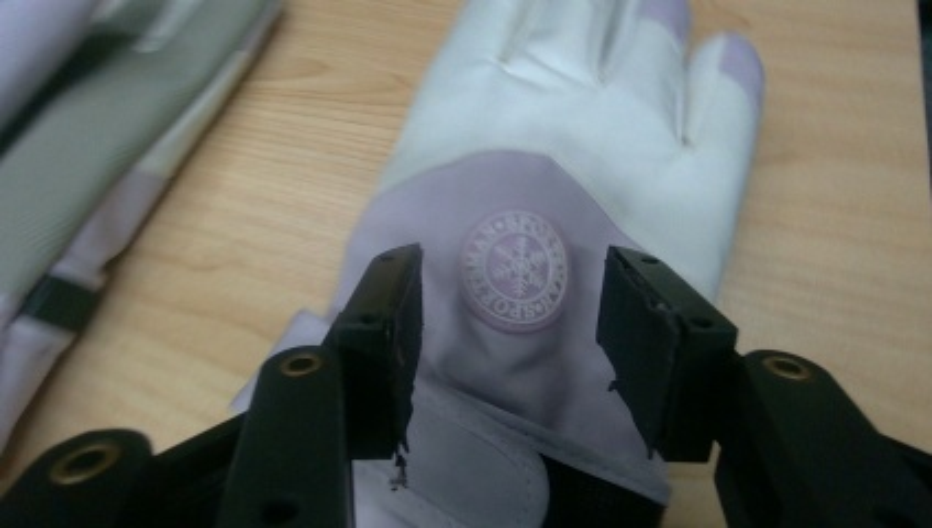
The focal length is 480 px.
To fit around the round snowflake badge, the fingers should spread 1.1 in.
